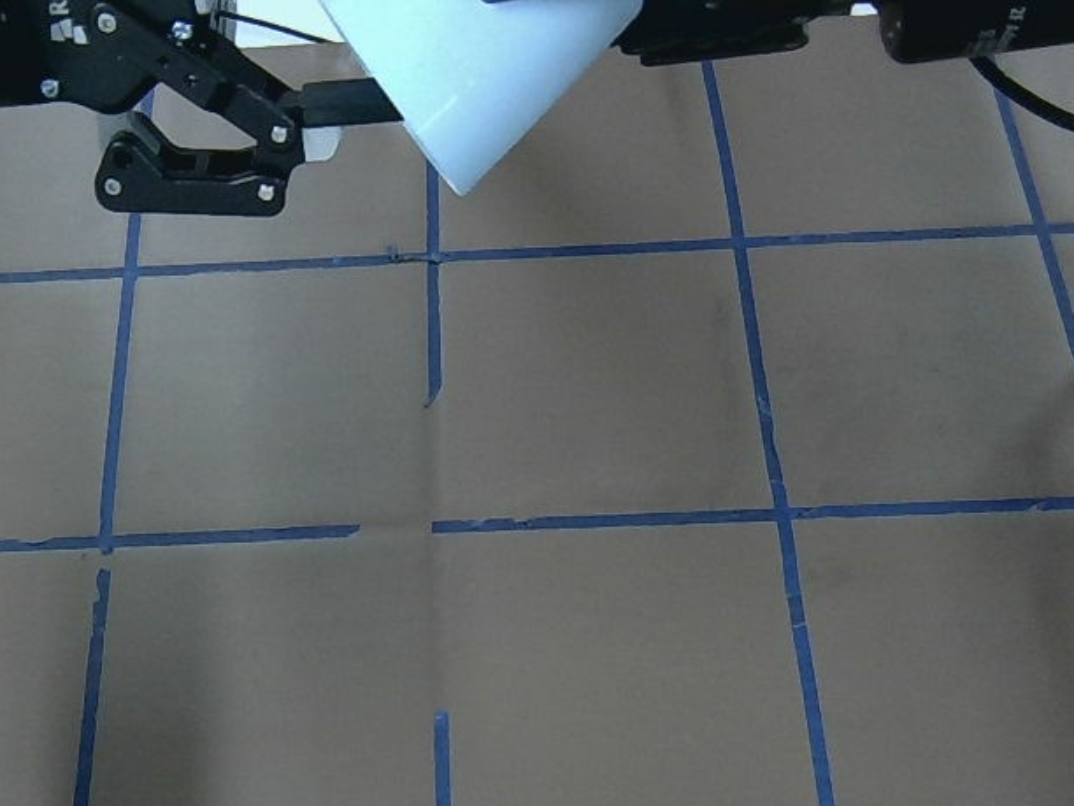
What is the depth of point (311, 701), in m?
0.835
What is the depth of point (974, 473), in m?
0.875
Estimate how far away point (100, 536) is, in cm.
89.8
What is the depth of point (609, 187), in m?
0.999
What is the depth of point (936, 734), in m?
0.802
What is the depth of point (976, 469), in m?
0.876
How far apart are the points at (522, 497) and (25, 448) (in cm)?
37.9
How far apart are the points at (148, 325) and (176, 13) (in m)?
0.635
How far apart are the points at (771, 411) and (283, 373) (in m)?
0.368
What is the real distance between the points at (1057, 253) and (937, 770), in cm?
43.1
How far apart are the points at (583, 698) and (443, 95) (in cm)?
52.7
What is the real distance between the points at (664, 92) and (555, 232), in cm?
17.1
